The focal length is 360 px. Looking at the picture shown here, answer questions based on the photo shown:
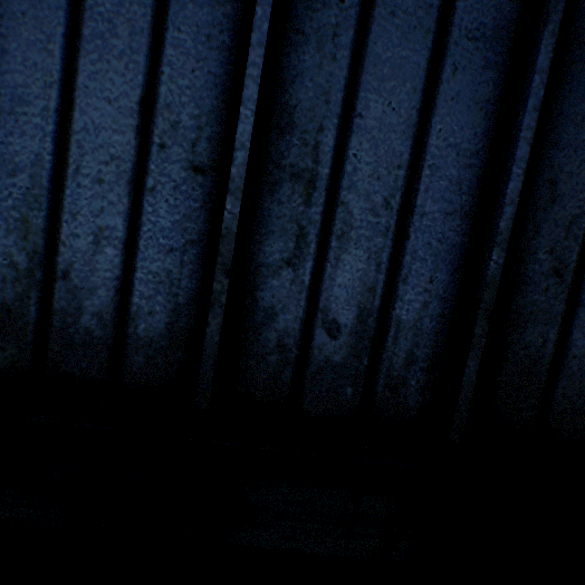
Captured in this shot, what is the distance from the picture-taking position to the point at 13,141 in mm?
1854

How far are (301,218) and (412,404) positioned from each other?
126 centimetres

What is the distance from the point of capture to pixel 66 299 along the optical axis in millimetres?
1952

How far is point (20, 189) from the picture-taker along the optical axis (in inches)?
74.0

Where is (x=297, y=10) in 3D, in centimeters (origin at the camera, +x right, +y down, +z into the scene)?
(3, -143, 182)

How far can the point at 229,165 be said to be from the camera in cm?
190

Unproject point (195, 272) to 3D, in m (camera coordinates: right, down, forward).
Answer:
(-0.52, -0.10, 1.96)

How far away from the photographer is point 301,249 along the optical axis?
1.96 m

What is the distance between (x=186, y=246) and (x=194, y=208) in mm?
205

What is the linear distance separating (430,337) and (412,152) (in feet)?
3.42

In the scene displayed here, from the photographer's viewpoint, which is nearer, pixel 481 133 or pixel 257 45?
pixel 257 45

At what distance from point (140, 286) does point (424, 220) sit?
1599 millimetres

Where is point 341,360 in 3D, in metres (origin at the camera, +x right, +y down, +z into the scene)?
(0.28, 0.39, 2.04)

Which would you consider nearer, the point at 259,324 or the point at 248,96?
the point at 248,96

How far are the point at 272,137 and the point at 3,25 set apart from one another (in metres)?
1.38

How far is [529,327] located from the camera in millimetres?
2057

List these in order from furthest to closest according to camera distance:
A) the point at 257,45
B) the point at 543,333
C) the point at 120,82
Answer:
the point at 543,333 > the point at 120,82 > the point at 257,45

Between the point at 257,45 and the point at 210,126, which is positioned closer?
the point at 257,45

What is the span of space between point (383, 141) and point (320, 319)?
103 cm

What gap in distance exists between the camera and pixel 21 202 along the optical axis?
1.89m

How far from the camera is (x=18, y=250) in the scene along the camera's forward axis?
1915 mm

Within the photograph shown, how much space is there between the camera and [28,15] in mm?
1790

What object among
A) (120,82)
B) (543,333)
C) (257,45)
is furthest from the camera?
(543,333)
